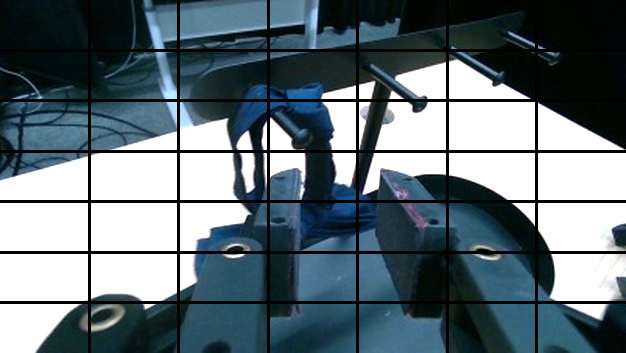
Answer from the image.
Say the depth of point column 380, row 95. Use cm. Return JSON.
{"result_cm": 21.2}
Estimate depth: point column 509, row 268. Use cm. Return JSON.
{"result_cm": 6.4}
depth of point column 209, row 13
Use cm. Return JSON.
{"result_cm": 142.7}
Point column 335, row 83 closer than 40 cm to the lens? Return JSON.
{"result": true}
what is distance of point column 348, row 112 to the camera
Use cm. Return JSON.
{"result_cm": 47.0}
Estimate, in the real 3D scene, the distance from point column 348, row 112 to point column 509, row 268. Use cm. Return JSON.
{"result_cm": 42.0}
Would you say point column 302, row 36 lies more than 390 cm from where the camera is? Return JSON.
{"result": false}
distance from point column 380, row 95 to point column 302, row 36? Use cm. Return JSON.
{"result_cm": 204.4}
